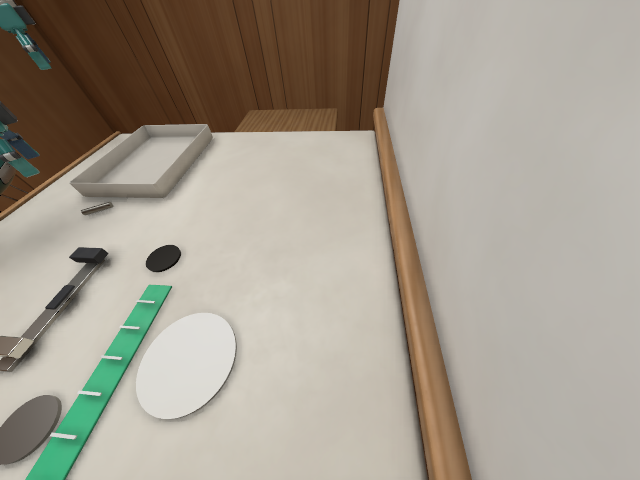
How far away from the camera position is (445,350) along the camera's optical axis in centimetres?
31.2

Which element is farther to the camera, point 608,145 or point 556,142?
point 556,142

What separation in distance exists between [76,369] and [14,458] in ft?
0.337

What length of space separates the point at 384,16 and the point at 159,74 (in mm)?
1960

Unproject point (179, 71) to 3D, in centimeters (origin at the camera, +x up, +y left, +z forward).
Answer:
(149.7, 124.8, 200.2)

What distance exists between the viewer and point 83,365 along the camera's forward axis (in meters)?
0.365

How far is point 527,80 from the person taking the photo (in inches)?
7.32

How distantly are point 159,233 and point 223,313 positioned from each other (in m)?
0.296

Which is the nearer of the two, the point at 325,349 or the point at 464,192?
the point at 464,192

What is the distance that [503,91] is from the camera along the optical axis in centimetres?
21.4

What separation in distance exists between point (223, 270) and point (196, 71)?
2.349 metres

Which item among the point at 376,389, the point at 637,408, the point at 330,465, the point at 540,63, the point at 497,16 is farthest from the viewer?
the point at 376,389

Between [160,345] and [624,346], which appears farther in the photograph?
[160,345]

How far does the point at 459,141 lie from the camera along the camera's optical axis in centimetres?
29.3

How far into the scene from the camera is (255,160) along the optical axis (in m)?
0.740

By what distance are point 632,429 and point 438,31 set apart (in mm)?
512

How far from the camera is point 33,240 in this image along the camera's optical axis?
555 millimetres

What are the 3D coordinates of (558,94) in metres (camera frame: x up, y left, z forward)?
(0.102, -0.168, 0.158)

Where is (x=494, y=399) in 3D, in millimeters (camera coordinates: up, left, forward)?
(-150, -165, 213)

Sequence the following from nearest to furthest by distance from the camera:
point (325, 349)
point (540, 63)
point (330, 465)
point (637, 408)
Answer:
point (637, 408) → point (540, 63) → point (330, 465) → point (325, 349)

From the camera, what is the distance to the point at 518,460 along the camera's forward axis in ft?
0.599

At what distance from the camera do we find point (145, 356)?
0.363m

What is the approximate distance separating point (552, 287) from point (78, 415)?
1.873 feet
